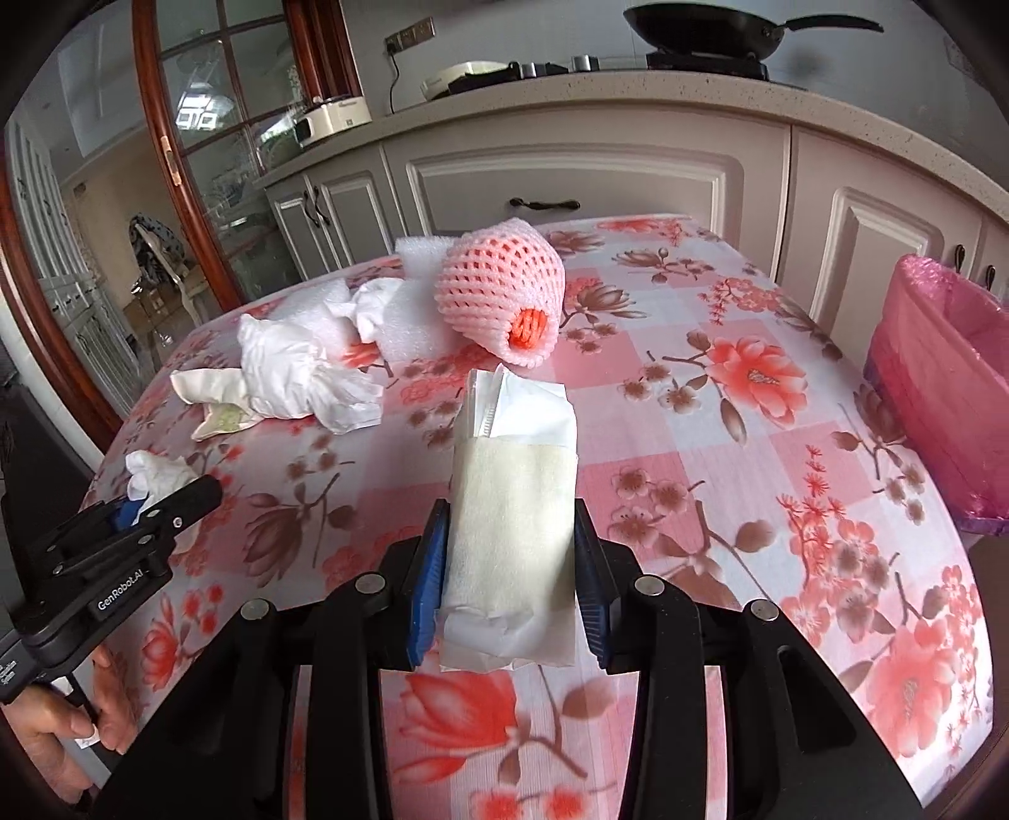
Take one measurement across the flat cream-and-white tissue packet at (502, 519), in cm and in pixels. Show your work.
Real size ≈ 3.5 cm
Edge pixels: (451, 519), (574, 520)
Size in pixels = √((574 - 451)² + (520 - 519)²) = 123 px
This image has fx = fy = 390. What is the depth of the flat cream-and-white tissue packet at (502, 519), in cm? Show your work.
Distance from the camera = focal length · real size / size in pixels = 390 · 3.5 / 123 = 11.1 cm
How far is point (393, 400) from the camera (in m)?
0.25
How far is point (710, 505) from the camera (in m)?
0.16
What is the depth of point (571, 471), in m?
0.12
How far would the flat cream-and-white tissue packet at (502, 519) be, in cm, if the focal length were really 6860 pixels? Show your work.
Distance from the camera = focal length · real size / size in pixels = 6860 · 3.5 / 123 = 195.2 cm
